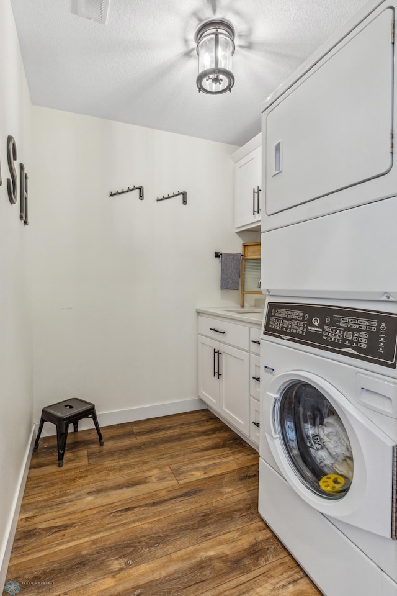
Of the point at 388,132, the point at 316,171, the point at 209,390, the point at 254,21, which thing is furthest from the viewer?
the point at 209,390

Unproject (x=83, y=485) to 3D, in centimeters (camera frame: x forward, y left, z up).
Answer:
(179, 65, -106)

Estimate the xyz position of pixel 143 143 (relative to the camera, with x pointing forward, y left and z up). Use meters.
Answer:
(2.59, 0.45, 1.27)

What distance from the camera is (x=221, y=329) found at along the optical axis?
7.91 ft

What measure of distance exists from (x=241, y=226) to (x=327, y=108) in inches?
68.3

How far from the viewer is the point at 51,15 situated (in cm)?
153

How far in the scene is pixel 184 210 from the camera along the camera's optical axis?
2.76m

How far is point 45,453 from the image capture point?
2.12 m

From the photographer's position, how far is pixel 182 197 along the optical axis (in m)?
2.74

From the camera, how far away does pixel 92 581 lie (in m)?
1.21

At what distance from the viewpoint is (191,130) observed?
8.68 ft

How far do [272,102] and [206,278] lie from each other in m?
1.63

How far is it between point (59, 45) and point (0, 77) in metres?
0.68

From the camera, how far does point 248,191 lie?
268cm

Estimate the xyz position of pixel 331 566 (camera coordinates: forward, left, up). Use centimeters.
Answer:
(108, -45, -92)

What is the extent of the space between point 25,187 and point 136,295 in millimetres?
1098

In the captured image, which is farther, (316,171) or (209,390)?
(209,390)

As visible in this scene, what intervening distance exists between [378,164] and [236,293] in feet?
6.91

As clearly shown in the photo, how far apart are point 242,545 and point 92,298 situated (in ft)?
6.01

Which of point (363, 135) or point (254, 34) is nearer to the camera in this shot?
point (363, 135)

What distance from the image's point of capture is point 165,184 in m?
2.68

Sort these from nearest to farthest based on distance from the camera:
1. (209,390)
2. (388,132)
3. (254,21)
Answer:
1. (388,132)
2. (254,21)
3. (209,390)

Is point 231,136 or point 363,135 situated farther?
point 231,136
